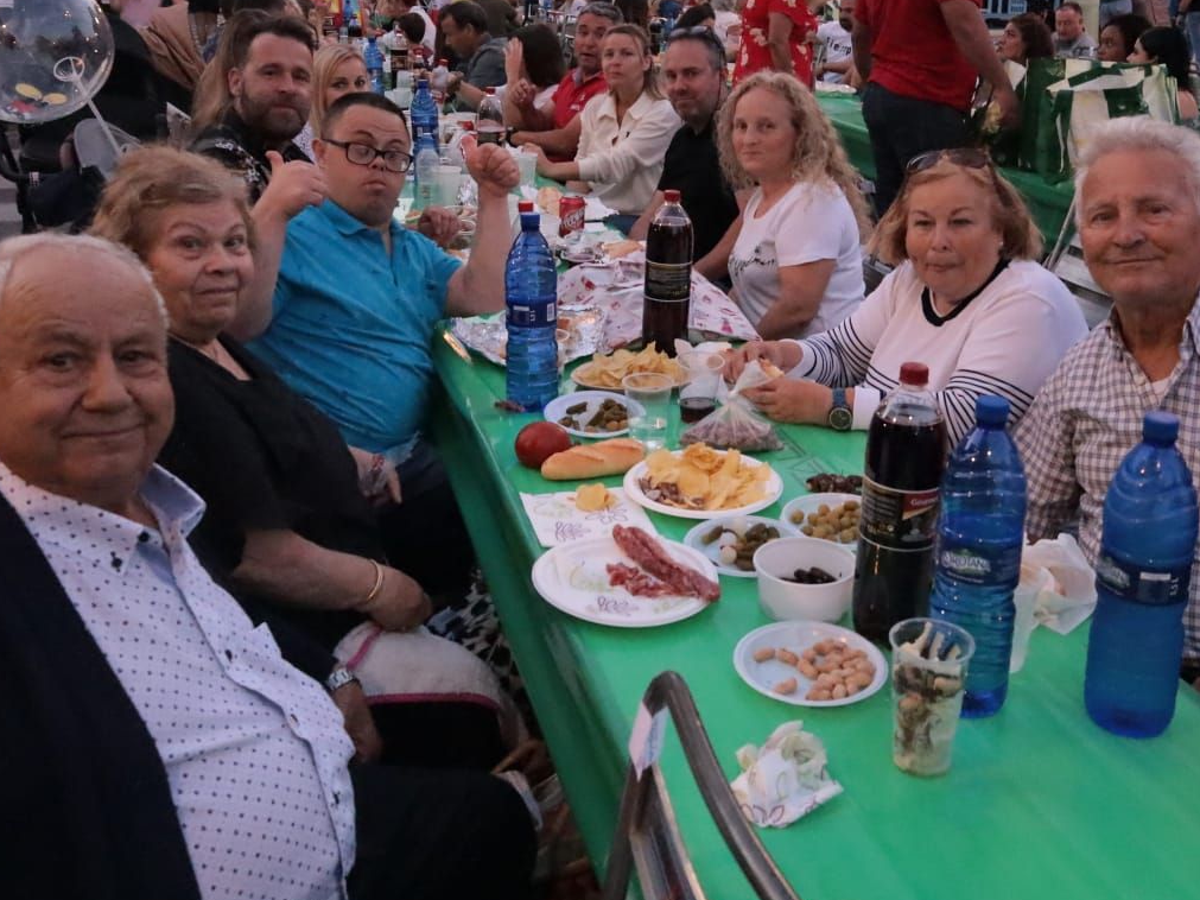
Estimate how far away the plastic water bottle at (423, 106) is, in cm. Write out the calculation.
Opposite edges: (428, 80), (433, 142)
True span ≈ 33.2 cm
Span in the image = √((433 − 428)² + (142 − 80)²) = 62 px
Focal length ≈ 1160 px
Depth = focal length × true span / span in the image = 1160 × 33.2 / 62 = 621.2 cm
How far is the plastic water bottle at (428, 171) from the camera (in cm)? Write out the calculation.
Opposite edges: (427, 133), (426, 210)
True span ≈ 33.7 cm
Span in the image = √((427 − 426)² + (210 − 133)²) = 77 px
Depth = focal length × true span / span in the image = 1160 × 33.7 / 77 = 507.7 cm
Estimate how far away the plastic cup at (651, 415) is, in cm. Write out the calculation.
Opposite edges: (645, 372), (661, 447)
True span ≈ 17.9 cm
Span in the image = √((661 − 645)² + (447 − 372)²) = 77 px
Depth = focal length × true span / span in the image = 1160 × 17.9 / 77 = 269.7 cm
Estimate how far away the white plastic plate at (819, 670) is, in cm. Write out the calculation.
Opposite edges: (733, 656), (887, 672)
True span ≈ 22.7 cm
Span in the image = √((887 − 733)² + (672 − 656)²) = 155 px
Depth = focal length × true span / span in the image = 1160 × 22.7 / 155 = 169.9 cm
